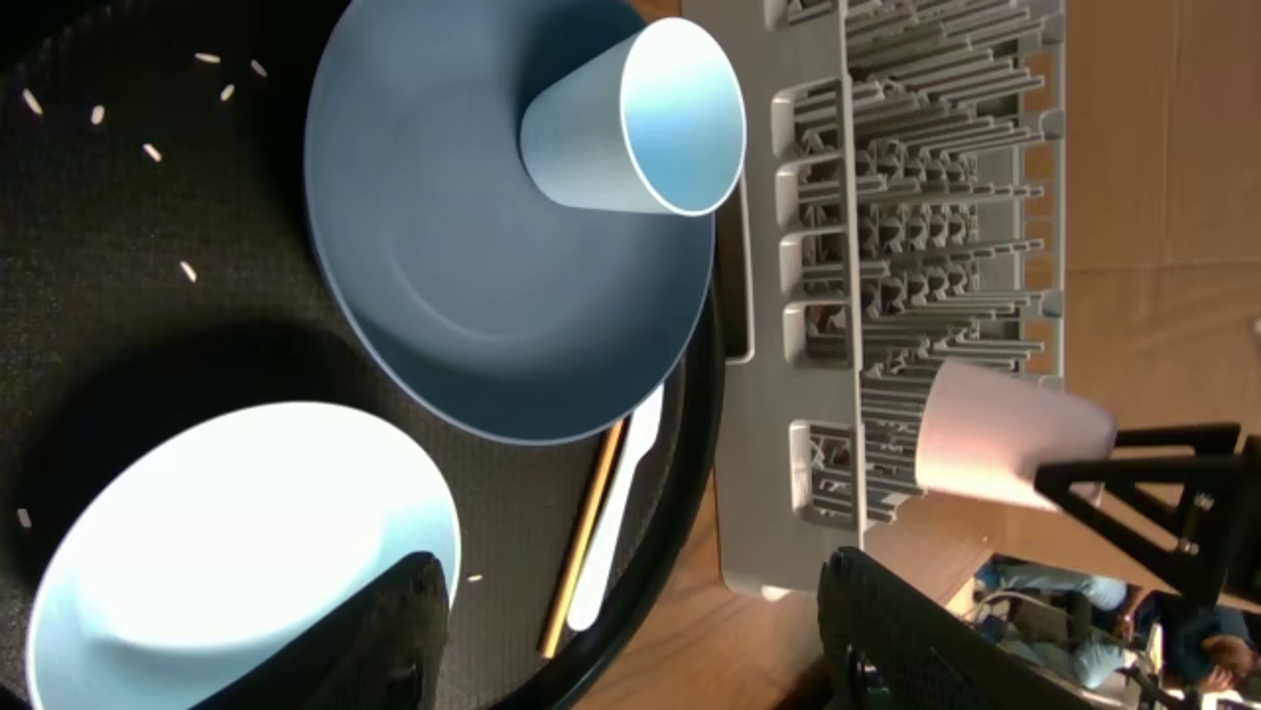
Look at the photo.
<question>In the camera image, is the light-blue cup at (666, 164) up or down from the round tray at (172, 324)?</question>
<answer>up</answer>
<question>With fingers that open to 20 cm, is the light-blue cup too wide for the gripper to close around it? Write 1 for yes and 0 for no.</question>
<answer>0</answer>
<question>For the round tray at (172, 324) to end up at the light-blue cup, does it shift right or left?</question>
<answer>right</answer>
